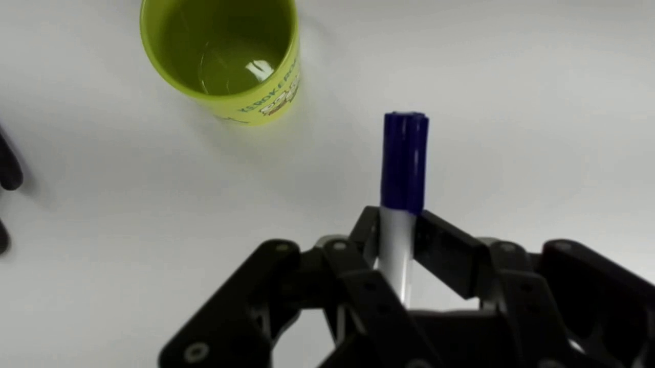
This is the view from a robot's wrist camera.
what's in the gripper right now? a marker with a dark blue cap
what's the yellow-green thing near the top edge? a cup
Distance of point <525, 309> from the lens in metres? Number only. 0.088
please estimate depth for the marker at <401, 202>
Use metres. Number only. 0.154
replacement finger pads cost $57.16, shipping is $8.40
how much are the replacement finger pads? $57.16
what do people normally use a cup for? holding drinks
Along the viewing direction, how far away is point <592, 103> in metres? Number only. 0.310
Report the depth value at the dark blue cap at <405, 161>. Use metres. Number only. 0.152
